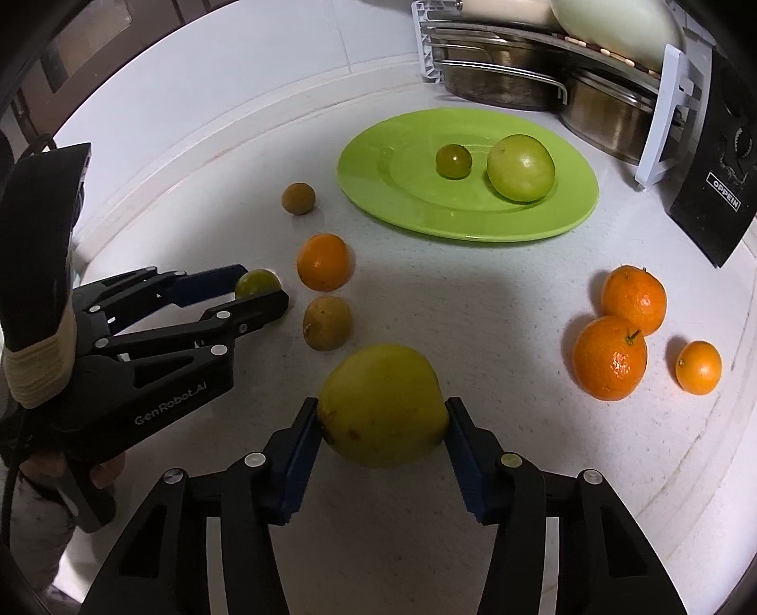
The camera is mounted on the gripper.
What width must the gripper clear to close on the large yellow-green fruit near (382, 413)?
Around 44 mm
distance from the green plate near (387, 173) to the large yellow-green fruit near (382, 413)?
Around 199 mm
